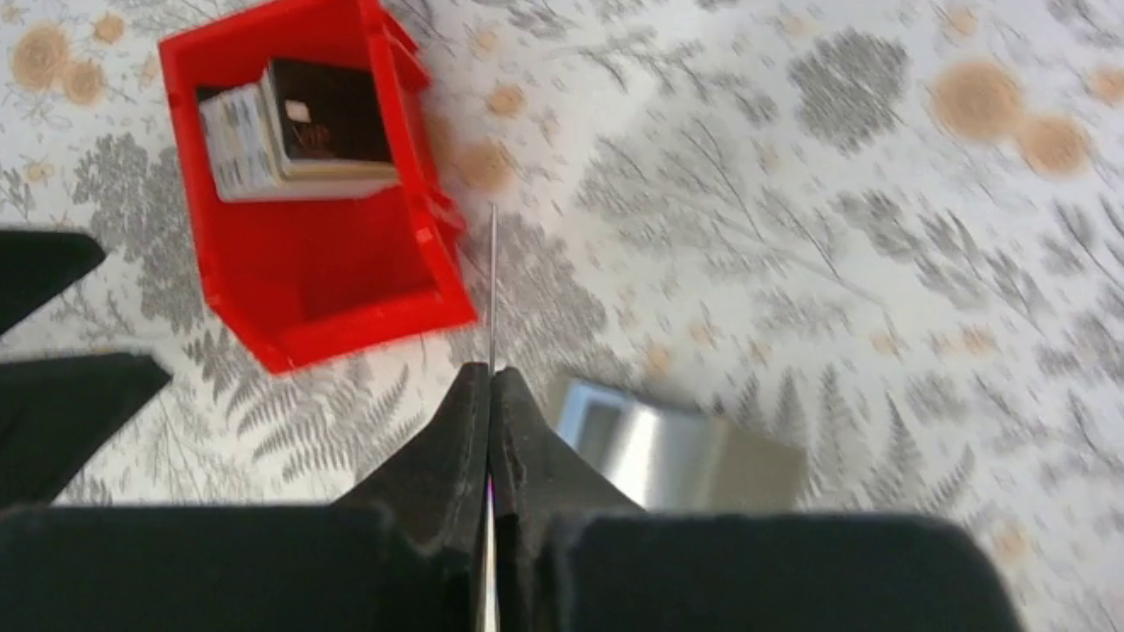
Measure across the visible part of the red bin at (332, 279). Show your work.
True span ≈ 18.1 cm
Opposite edges: (272, 1), (356, 351)
Apparent span = √((356 - 272)² + (351 - 1)²) = 360 px
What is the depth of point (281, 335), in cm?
38.3
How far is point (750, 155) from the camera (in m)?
0.382
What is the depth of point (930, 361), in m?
0.357
